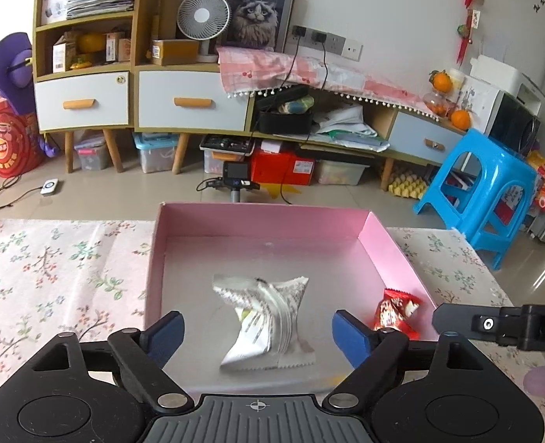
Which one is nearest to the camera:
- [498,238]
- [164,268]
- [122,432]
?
[122,432]

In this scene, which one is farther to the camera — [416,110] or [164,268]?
[416,110]

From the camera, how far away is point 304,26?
99.3 cm

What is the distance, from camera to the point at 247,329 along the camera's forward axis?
19.5 centimetres

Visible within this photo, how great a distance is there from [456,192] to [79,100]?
160.2 cm

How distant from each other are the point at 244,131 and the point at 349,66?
59.5cm

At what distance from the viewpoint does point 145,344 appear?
0.313ft

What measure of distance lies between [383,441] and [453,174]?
5.009 feet

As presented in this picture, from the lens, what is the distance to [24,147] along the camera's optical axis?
849mm

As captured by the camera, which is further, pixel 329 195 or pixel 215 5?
pixel 329 195

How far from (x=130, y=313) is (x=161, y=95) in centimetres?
80.6

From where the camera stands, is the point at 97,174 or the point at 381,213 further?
the point at 381,213

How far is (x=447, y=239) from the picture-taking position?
1.423 ft

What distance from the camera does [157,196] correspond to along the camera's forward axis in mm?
931

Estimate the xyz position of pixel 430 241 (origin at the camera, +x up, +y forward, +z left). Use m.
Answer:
(-0.027, 0.416, -0.253)

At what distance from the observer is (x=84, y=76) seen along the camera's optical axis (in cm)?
71.4

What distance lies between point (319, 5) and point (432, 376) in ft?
4.22

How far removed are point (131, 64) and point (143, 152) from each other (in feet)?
1.10

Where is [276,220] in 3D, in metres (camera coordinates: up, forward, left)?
(0.002, 0.330, -0.005)

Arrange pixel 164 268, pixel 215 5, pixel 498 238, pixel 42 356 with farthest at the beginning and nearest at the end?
pixel 498 238 → pixel 215 5 → pixel 164 268 → pixel 42 356

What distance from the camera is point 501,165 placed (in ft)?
2.49

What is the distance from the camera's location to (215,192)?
3.256 feet

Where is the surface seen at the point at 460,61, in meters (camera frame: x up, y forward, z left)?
(0.832, 1.088, -0.954)
